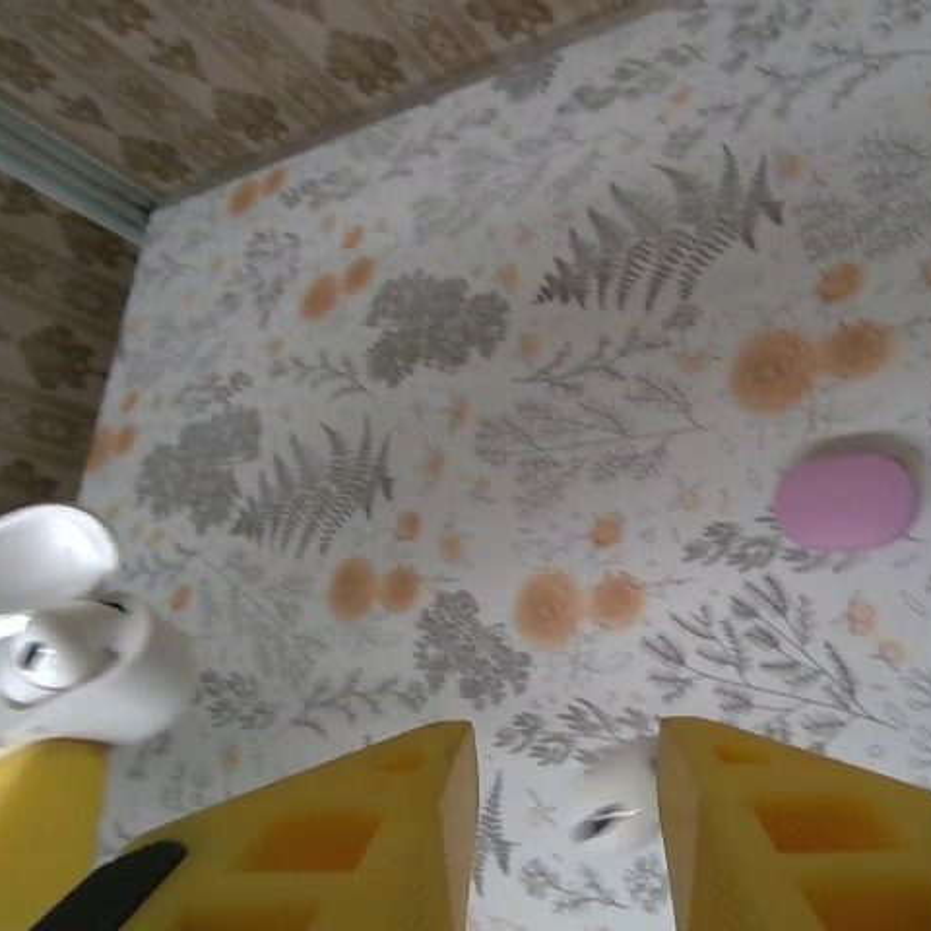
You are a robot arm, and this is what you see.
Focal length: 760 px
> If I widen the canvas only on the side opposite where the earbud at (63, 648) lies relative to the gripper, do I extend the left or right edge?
Right
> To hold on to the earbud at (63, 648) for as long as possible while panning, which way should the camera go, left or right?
Left
